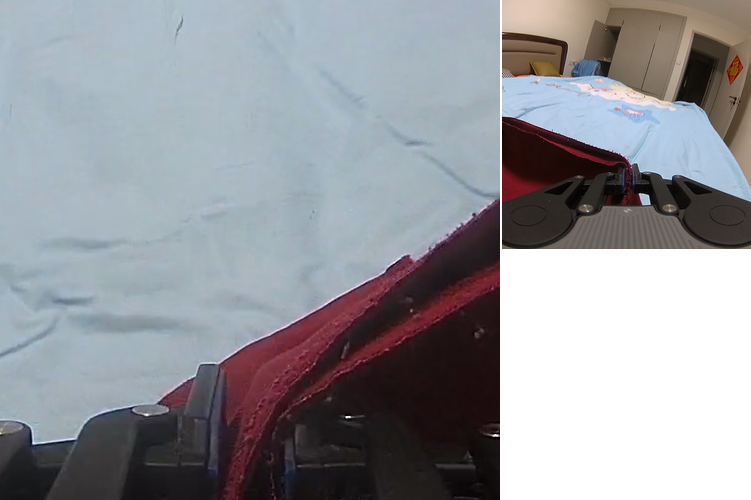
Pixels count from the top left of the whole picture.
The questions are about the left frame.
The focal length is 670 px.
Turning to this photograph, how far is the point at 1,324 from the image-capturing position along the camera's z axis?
28.2 cm

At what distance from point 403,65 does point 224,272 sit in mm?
189

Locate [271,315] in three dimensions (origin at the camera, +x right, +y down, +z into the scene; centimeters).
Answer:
(0.9, 2.6, 27.3)

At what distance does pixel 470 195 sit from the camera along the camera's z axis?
12.07 inches

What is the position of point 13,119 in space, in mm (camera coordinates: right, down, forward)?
(-150, -81, 405)

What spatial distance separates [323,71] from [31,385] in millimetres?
254

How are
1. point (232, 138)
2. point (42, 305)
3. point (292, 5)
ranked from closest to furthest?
1. point (42, 305)
2. point (232, 138)
3. point (292, 5)

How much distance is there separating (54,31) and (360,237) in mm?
330

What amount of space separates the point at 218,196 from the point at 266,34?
16.7 centimetres

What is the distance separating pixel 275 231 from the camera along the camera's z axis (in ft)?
1.015

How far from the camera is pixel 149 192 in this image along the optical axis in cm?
33.7

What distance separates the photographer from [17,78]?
0.448 meters

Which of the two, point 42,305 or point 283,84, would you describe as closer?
point 42,305

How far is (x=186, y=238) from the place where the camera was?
1.020ft

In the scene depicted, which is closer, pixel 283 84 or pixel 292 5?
pixel 283 84

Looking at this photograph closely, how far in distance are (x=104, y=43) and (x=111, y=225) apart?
0.203 meters

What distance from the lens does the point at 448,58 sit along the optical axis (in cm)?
39.2

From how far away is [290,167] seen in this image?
1.118 feet

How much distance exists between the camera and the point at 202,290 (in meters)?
0.287

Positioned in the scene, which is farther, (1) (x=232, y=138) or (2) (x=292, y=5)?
(2) (x=292, y=5)

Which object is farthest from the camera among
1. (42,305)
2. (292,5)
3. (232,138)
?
(292,5)

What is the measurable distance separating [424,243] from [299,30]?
21.6cm

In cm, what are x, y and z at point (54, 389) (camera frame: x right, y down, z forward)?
(-7.6, 5.5, 25.5)
